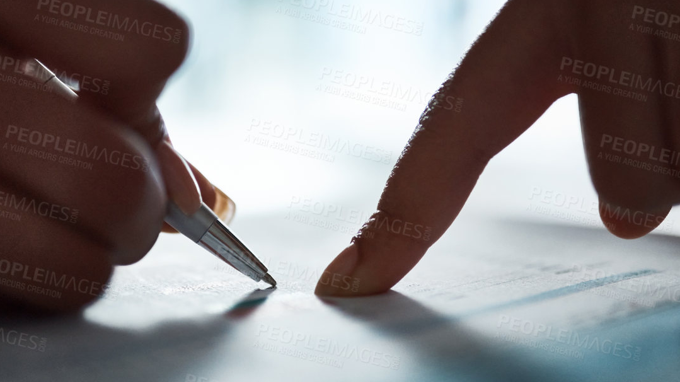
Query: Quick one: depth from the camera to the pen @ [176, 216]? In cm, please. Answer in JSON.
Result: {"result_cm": 17}
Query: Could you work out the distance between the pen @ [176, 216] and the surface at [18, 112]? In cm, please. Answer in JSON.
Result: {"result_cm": 4}
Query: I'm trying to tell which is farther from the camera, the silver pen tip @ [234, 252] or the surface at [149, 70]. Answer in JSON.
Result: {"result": "silver pen tip @ [234, 252]"}
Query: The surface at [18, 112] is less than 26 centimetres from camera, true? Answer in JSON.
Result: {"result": true}
